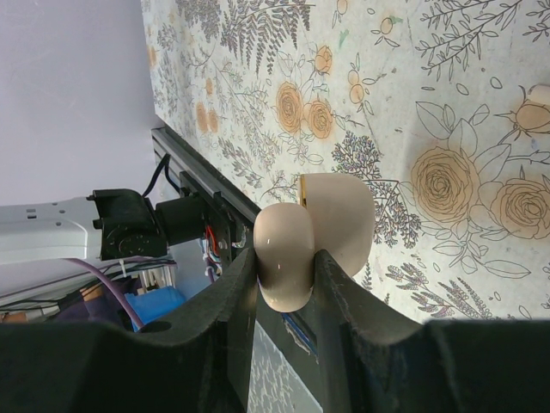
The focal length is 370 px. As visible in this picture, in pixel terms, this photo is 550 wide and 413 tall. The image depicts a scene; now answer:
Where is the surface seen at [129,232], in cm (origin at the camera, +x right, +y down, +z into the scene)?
(-17.6, 3.2, 45.5)

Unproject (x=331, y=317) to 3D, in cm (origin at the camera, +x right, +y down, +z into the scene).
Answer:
(1.3, 2.5, 8.5)

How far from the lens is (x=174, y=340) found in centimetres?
6.3

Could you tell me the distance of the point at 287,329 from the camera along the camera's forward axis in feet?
1.25

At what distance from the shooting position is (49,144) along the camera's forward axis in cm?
67.3

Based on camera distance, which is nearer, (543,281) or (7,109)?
(543,281)

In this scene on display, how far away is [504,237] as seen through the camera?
16.2 cm

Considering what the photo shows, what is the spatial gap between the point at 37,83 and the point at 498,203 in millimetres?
708

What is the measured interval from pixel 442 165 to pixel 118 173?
69.9cm

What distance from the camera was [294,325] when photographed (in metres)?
0.37

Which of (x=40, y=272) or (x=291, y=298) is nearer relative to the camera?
(x=291, y=298)

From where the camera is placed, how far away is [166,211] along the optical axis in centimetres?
50.2

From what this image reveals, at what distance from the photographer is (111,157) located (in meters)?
0.74

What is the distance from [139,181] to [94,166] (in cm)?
9.1

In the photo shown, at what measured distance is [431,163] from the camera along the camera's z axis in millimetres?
188

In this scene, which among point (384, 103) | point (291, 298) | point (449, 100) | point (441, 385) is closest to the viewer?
point (441, 385)

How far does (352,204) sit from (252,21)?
23.8 cm
